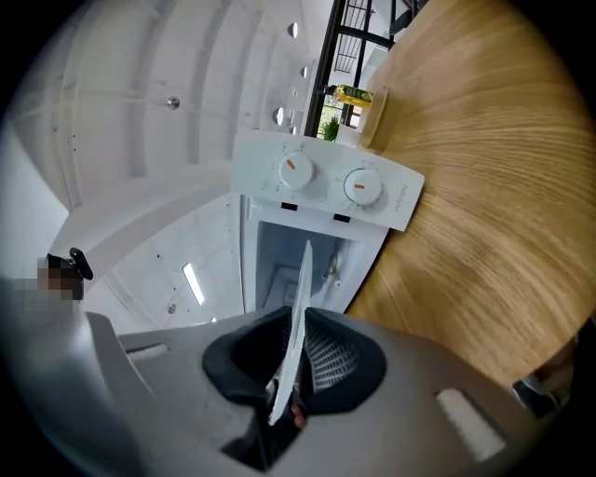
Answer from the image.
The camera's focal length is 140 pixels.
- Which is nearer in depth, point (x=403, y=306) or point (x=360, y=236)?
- Point (x=403, y=306)
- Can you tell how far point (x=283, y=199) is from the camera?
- 17.3 centimeters
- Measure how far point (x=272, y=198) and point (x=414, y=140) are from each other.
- 26.4 centimeters
